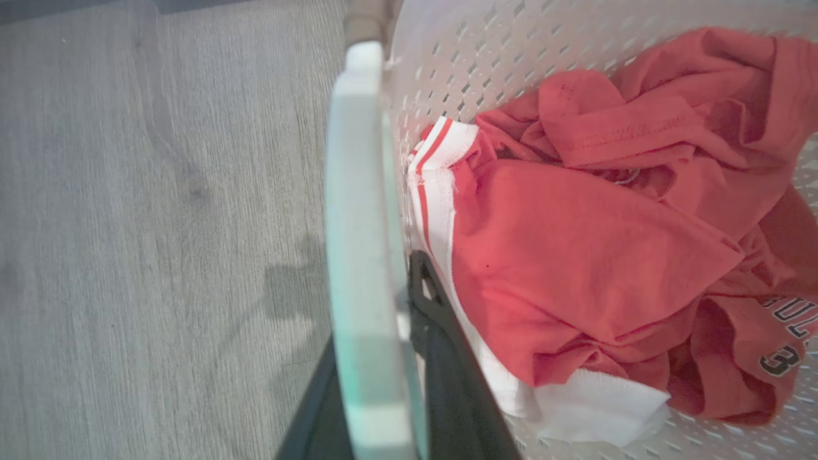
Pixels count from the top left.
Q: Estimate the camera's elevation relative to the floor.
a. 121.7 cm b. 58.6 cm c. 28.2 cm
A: c.
